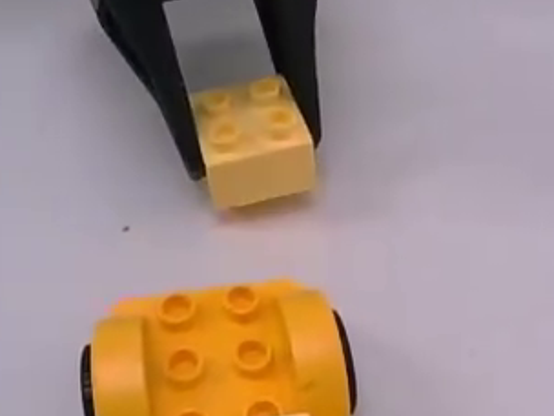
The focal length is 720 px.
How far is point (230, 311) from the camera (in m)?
0.173
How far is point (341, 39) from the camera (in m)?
0.288
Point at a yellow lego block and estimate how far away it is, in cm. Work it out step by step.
Pixel: (250, 124)
Edges: (203, 154), (308, 129)
Size in pixels = √((308 − 203)² + (154 − 129)²) = 108 px
Actual size ≈ 3.1 cm
Distance from the camera = focal length × actual size / size in pixels = 720 × 3.1 / 108 = 20.7 cm
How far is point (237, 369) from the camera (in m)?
0.164
